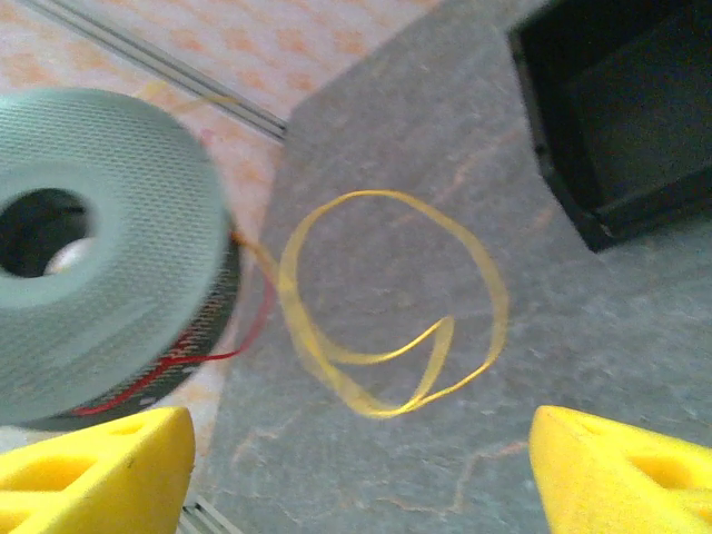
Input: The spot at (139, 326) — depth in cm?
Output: Roughly 21.4 centimetres.
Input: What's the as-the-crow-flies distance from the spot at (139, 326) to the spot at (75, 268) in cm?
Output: Best guess: 4.8 centimetres.
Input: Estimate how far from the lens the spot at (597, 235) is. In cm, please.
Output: The camera is 27.7 centimetres from the spot at (597, 235).
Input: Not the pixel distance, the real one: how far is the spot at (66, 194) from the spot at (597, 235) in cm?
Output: It's about 31.9 centimetres.
